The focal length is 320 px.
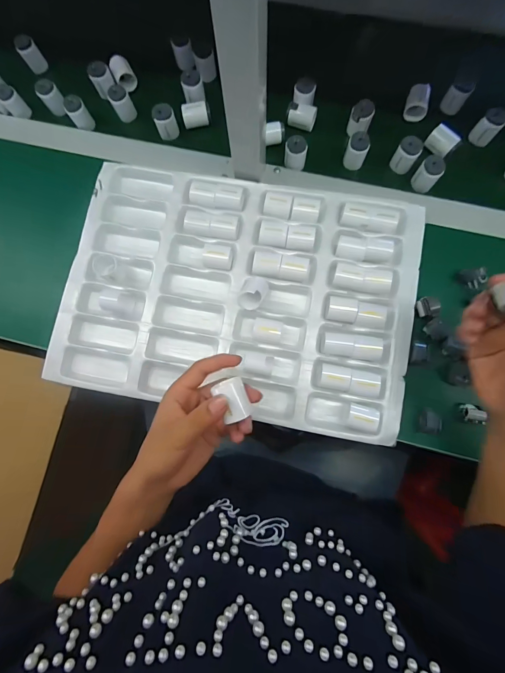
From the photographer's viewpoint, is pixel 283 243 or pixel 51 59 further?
pixel 51 59

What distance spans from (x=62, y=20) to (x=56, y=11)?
0.62 inches

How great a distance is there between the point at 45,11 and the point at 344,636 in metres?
1.07

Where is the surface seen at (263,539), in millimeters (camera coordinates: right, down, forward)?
(11, 210, 333)

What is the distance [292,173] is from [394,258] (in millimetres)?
190

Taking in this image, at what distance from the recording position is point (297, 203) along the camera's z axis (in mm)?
425

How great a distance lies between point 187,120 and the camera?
1.544 ft

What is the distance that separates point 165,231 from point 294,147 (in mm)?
216

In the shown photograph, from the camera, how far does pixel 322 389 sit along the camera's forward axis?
400 millimetres

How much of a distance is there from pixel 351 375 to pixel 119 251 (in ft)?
1.19

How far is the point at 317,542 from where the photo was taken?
31.6cm

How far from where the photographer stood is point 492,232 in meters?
0.51

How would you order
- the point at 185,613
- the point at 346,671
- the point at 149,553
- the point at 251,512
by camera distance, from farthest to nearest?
1. the point at 251,512
2. the point at 149,553
3. the point at 185,613
4. the point at 346,671

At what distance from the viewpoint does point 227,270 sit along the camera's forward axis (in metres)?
0.43

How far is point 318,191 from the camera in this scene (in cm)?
44.5

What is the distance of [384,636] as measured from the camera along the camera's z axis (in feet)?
0.73

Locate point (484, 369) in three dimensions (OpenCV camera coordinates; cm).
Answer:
(22.6, 3.2, 31.4)

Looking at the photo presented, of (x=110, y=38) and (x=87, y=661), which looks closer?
(x=87, y=661)

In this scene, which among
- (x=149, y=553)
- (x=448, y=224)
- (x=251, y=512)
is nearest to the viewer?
(x=149, y=553)

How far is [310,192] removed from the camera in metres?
0.44

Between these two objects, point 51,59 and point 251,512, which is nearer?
point 251,512

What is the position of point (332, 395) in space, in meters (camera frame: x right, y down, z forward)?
(0.099, 0.073, 0.401)

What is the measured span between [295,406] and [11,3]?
0.93m
